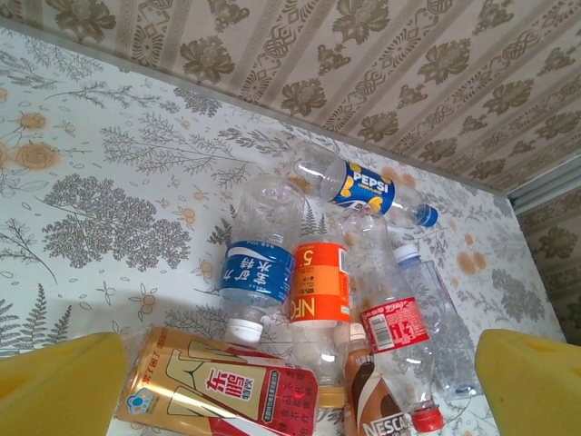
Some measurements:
Does a tool sliding straight from the Pepsi bottle at (363,186) to the blue-labelled bottle at (259,272) move toward the image's right edge? Answer in JSON. -> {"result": "no"}
In a mirrored, selfie-style preview of this shot, which way from the Pepsi bottle at (363,186) is the gold-and-red bottle at (227,386): right or left? Answer in JSON. -> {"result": "right"}
Which sideways error, right or left from the camera's view, does the gripper have when the gold-and-red bottle at (227,386) is the reference? Answer in JSON. -> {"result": "right"}
